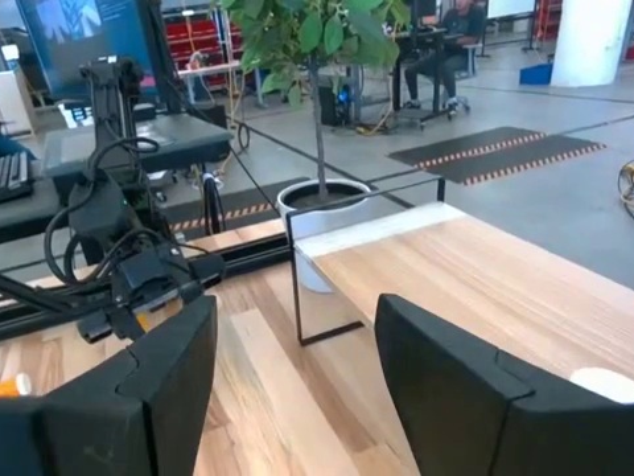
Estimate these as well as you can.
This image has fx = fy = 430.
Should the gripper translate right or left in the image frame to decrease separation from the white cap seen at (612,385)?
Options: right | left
right

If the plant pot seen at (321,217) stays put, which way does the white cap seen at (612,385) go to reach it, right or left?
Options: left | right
left

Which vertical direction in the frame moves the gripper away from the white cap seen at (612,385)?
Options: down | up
up

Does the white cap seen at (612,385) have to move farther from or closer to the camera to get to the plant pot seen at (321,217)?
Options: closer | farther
farther

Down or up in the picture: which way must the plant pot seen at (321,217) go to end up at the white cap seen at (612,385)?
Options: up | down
down

